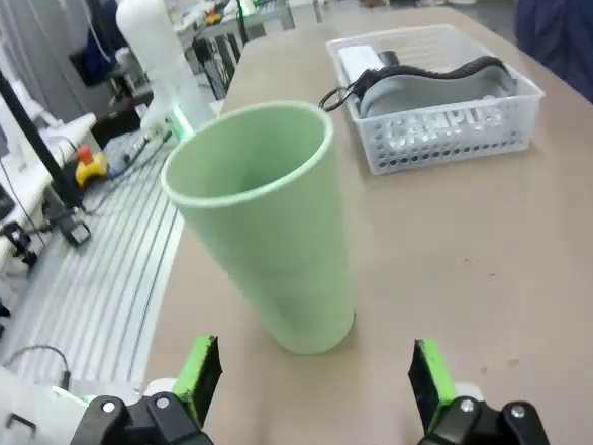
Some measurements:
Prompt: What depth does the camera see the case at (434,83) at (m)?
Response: ~0.341 m

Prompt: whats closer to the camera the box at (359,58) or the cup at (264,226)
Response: The cup

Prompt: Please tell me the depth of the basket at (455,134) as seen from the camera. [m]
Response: ~0.345 m

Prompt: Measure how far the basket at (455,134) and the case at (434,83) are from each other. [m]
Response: ~0.056 m

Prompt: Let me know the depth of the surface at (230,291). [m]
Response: ~0.319 m

